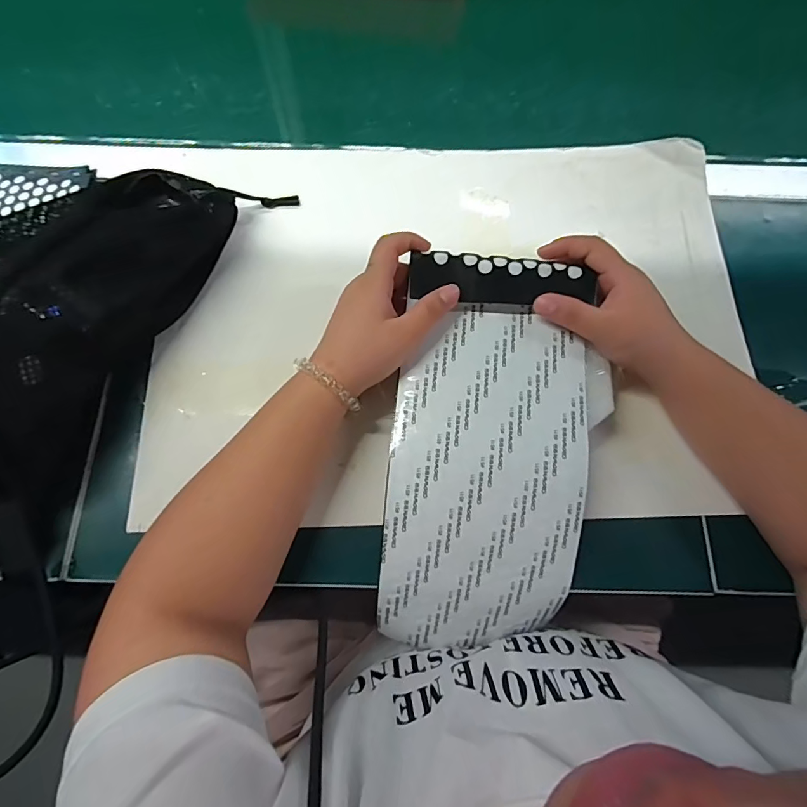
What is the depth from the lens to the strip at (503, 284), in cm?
32.3
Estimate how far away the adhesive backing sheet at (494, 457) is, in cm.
32.9
